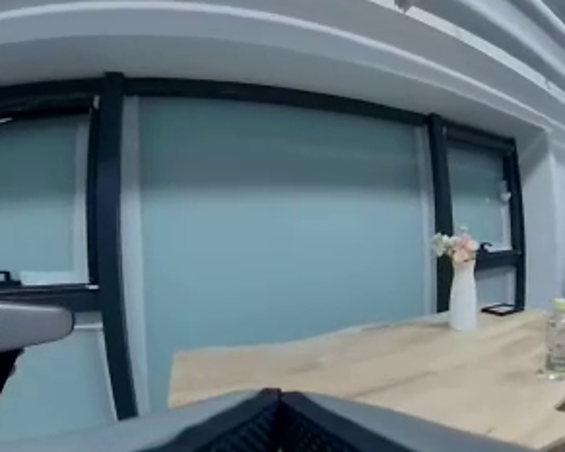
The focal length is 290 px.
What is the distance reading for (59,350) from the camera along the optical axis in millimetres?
1016

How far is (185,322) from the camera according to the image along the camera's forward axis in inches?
48.81

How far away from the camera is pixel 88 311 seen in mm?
1038

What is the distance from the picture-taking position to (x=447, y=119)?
177.0cm

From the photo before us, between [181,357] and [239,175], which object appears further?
[239,175]

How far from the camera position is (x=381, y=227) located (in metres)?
1.616

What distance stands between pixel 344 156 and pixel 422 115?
65.0 cm

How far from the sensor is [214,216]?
132.7 cm

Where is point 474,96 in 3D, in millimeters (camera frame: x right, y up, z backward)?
(1133, 784, -1502)

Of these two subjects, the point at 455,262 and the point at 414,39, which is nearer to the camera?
the point at 455,262

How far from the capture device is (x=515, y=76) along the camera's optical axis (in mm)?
1536

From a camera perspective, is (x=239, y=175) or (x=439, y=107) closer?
(x=239, y=175)

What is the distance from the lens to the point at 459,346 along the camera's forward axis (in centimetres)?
78.7

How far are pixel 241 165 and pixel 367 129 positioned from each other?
0.786 m

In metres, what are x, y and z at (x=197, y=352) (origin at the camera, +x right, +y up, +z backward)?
(-0.285, -0.419, -0.897)

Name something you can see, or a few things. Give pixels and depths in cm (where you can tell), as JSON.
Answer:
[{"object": "tabletop", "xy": [397, 375], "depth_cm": 65.3}, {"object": "clear bottle", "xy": [556, 338]}]

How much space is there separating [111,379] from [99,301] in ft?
1.078

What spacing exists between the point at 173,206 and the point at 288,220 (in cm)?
54.8
